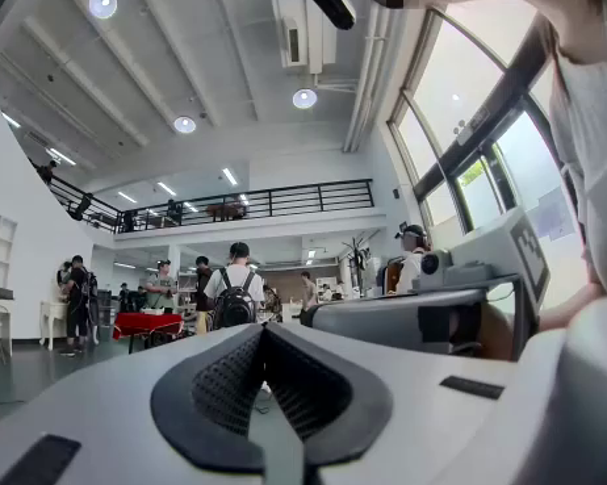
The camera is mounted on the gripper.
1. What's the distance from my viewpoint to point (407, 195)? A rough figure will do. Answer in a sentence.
It's roughly 3.6 meters from the lens.
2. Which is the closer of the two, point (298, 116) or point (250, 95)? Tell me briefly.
Looks like point (250, 95).
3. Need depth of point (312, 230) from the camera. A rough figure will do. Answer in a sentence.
The depth is 4.6 meters.
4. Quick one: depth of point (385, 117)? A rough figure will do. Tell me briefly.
3.8 meters or so.
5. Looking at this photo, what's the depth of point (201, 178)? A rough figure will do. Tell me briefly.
About 6.0 meters from the camera.
